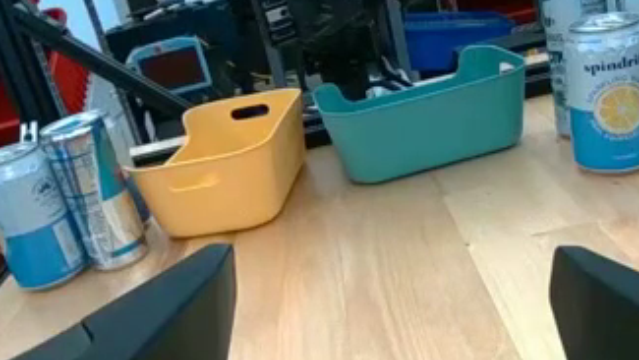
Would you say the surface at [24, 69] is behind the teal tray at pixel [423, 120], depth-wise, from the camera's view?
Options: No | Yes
Yes

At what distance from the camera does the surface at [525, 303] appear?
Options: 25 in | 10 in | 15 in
15 in

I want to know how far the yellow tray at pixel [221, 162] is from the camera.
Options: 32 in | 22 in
22 in

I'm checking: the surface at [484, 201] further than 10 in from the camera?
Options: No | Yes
Yes

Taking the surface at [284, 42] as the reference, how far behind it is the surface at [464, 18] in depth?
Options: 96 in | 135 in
96 in

